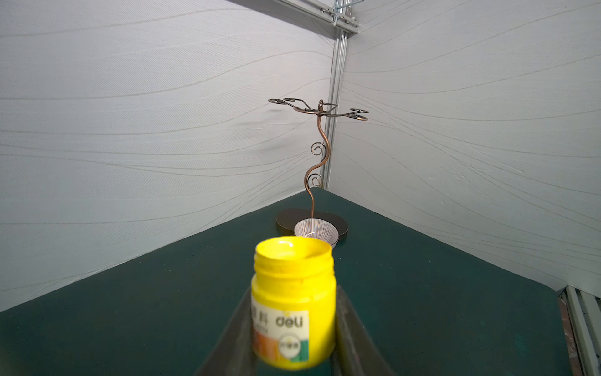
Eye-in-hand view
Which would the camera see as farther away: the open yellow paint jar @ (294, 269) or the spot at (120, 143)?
Farther: the spot at (120, 143)
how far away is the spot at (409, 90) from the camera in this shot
About 0.64 m from the camera.
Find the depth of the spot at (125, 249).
It's roughly 0.47 m from the lens.
